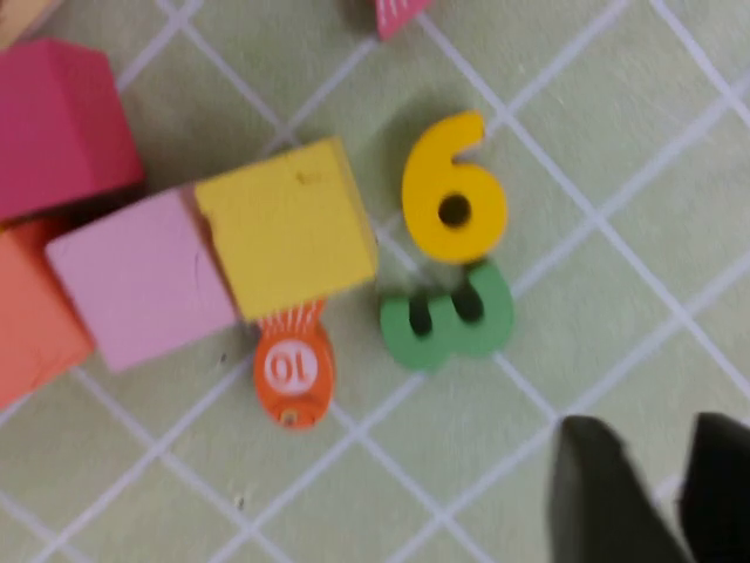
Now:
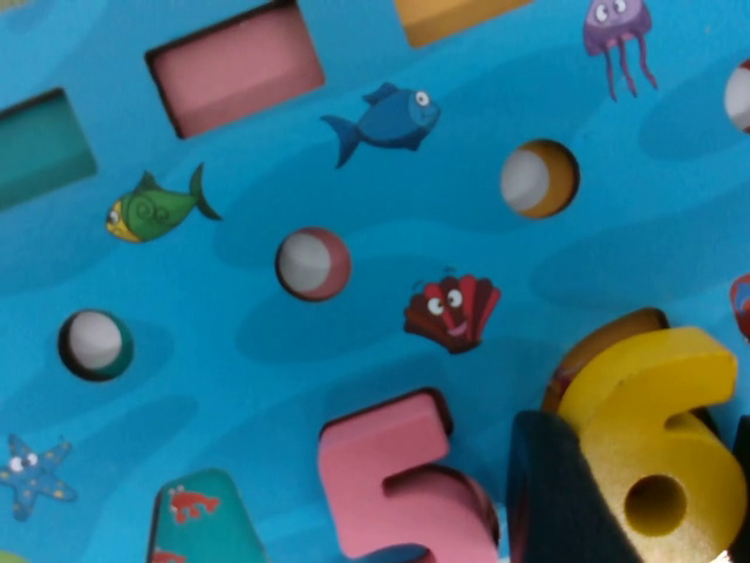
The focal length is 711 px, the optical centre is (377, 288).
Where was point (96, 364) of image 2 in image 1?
out of view
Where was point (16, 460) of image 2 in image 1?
out of view
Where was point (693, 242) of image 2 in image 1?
out of view
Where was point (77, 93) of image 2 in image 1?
out of view
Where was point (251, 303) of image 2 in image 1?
out of view
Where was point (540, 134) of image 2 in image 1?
out of view
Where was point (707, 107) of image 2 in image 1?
out of view
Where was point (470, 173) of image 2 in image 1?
out of view
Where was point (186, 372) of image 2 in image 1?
out of view
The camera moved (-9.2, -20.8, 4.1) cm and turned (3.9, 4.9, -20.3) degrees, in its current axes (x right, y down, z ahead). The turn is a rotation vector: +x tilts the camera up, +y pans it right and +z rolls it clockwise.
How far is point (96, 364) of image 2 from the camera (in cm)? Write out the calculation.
Match in image 1: out of view, so can't triangulate
Depth ≈ 12.0 cm
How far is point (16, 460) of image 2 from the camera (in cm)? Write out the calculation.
Match in image 1: out of view, so can't triangulate
Depth ≈ 12.0 cm
